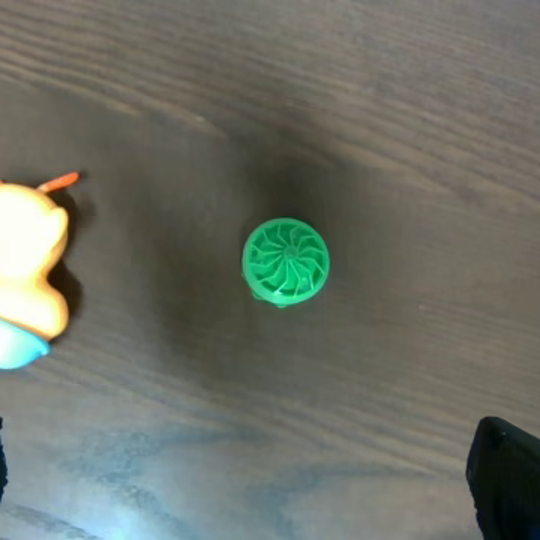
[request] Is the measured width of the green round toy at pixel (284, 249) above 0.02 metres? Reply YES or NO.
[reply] YES
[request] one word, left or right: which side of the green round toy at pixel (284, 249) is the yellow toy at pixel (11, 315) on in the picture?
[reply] left
